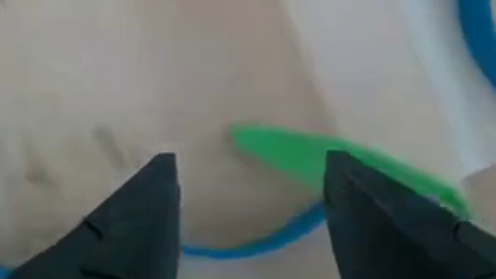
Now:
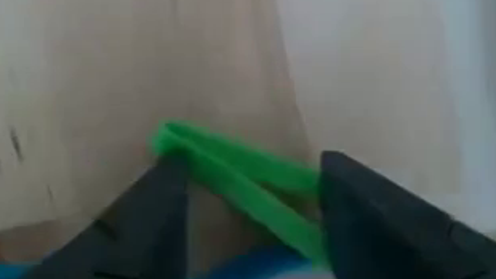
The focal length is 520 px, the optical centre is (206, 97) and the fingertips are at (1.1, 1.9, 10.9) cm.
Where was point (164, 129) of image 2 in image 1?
[239, 127]
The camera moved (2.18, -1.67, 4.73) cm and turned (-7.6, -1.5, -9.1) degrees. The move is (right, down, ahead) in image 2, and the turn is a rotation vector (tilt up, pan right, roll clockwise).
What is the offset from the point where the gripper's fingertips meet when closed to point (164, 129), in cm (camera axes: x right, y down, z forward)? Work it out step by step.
Same point in image 1: (239, 127)
Lens distortion: small
Corrected for the turn = (239, 127) rotated by (7.6, 1.5, 9.1) degrees = (253, 64)
Disparity in x = 253 - 164 = 89 px
Pixels from centre = 253 - 206 = 47 px
Depth = (focal length * move right - pixels from centre * move ahead) / disparity = (520 * 2.18 - 47 * 4.73) / 89 = (1133.6 - 222.31) / 89 = 911.29 / 89 = 10.2 cm
Right of the camera = (x - centre x) * depth / focal length = (164 - 206) * 10.2 / 520 = -0.8 cm
Down from the camera = (y - centre y) * depth / focal length = (129 - 97) * 10.2 / 520 = 0.6 cm
From the fingertips = (right, down, depth) - fingertips = (-0.8, 0.6, 10.2) - (1.1, 1.9, 10.9) = (-1.9, -1.3, -0.7) cm
Between the fingers? maybe
